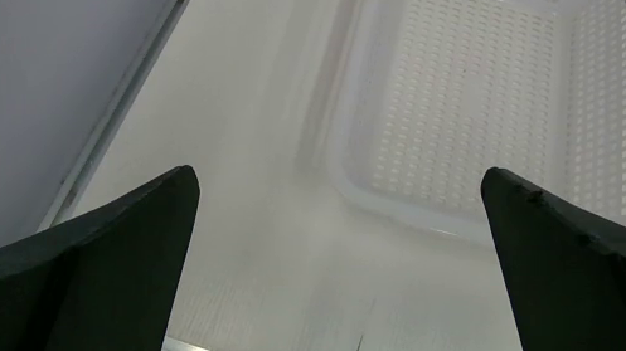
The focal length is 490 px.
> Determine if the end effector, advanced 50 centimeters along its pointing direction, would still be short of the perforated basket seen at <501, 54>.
No.
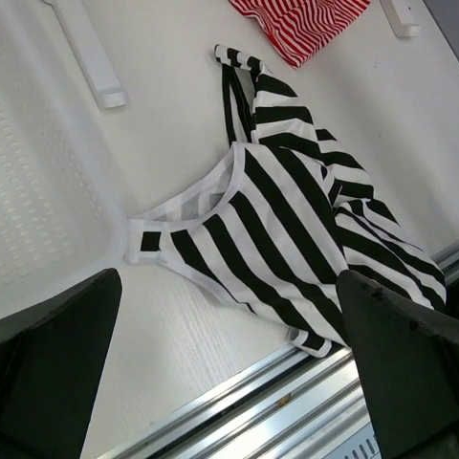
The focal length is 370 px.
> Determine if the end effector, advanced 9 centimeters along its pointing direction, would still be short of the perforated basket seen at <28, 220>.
Yes.
